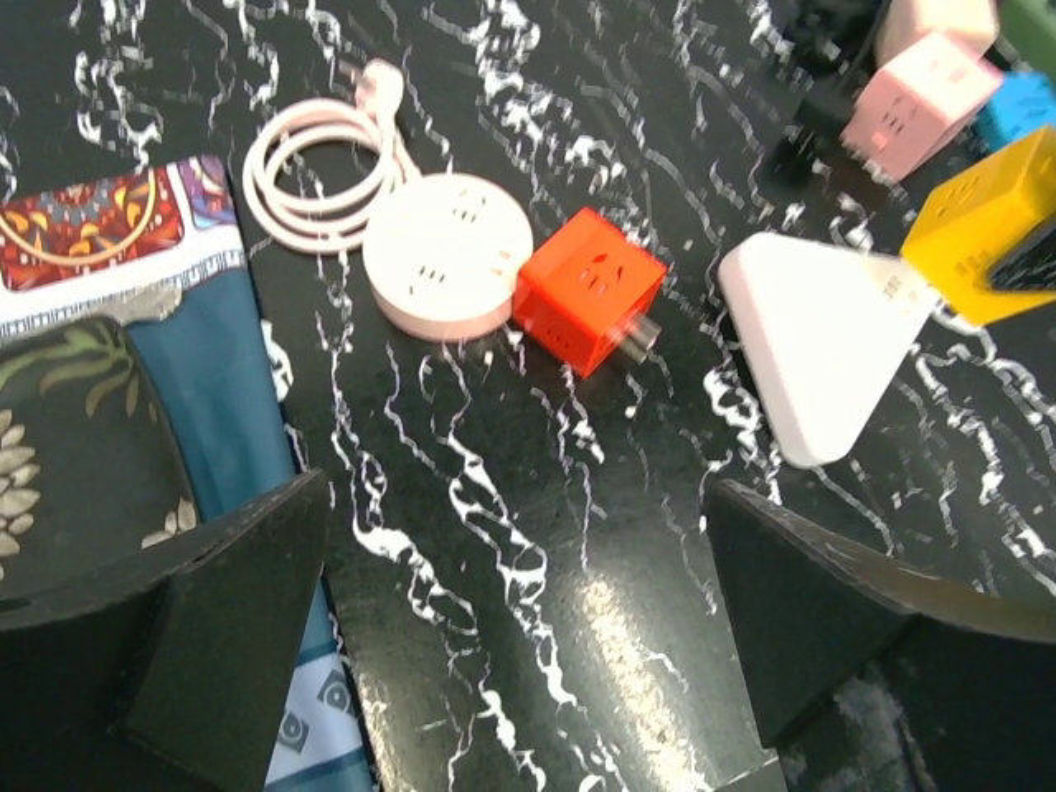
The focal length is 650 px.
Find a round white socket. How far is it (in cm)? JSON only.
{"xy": [447, 259], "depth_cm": 37.6}
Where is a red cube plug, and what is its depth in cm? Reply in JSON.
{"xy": [588, 309], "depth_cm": 33.6}
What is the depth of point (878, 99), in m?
0.427
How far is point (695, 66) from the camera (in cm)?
48.1
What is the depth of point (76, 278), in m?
0.385
